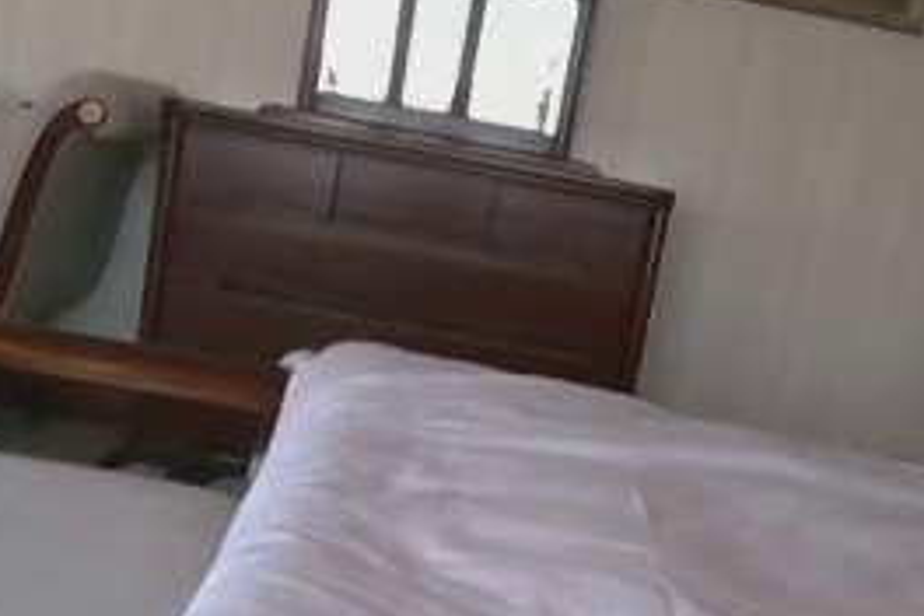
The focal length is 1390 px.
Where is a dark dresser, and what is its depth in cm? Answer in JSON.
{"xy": [306, 229], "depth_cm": 308.8}
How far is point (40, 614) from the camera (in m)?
1.157
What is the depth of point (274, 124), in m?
3.043
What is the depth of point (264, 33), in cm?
345.3
